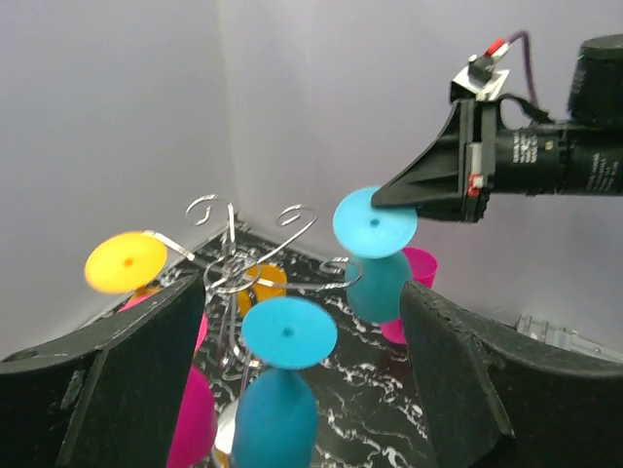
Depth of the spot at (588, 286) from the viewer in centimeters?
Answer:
65.1 cm
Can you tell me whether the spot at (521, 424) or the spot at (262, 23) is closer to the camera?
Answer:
the spot at (521, 424)
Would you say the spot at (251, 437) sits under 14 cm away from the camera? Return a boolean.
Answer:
false
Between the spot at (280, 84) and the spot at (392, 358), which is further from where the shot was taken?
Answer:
the spot at (280, 84)
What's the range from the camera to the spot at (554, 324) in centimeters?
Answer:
72.1 cm
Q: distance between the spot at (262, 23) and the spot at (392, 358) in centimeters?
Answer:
68.3 cm
